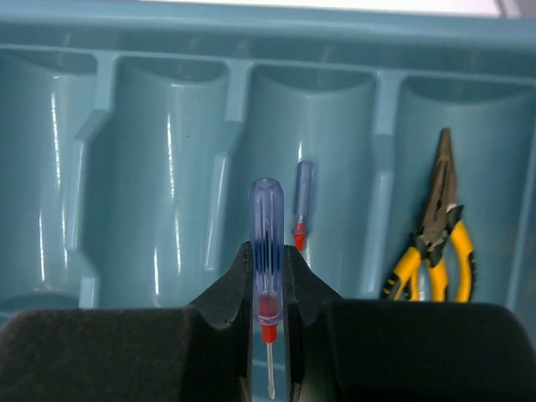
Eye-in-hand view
[request] To set a sponge in the same half of the image as the yellow-handled pliers located at column 435, row 248, should the robot put it in the left or right half?
[reply] right
[request] In a left-right flipped copy of this image, is the gripper to the left or right of the yellow-handled pliers located at column 435, row 248?
[reply] right
